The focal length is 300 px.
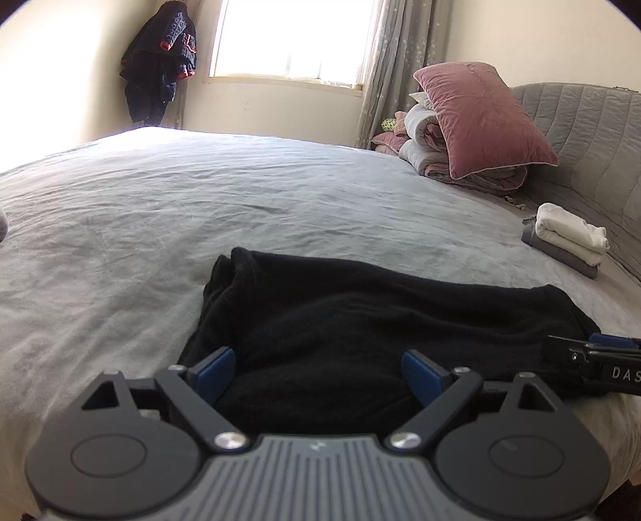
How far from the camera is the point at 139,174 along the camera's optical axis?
49.0 centimetres

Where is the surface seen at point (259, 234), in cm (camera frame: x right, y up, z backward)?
(-6.3, 5.1, -31.2)

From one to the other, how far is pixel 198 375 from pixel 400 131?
202.2 cm

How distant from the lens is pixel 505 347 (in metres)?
0.177

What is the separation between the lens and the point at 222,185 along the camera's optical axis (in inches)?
18.48

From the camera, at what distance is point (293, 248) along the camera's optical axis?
0.292m

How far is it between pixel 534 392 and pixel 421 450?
5.0 cm

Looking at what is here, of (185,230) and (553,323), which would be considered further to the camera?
(185,230)

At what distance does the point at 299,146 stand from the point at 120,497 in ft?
4.268

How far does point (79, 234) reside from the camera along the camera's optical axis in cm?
24.7

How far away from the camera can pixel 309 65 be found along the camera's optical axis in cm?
220.2

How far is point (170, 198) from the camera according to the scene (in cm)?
38.2

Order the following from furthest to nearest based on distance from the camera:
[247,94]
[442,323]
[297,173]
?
[247,94] > [297,173] > [442,323]

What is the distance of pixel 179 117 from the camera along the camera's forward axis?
2183 millimetres

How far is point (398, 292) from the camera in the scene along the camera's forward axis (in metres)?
0.211

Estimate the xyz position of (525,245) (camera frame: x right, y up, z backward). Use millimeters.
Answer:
(427, 77, -506)

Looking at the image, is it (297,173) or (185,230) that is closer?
(185,230)

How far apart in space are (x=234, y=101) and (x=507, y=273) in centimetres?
264.1

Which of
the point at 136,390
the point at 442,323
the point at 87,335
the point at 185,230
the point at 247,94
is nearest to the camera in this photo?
the point at 136,390

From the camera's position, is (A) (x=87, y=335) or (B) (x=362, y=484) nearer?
(B) (x=362, y=484)

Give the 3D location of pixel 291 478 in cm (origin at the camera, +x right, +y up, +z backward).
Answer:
(-0.5, -3.8, -4.9)

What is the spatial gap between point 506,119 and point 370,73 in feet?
5.776

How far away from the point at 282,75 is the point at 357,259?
2.664 metres
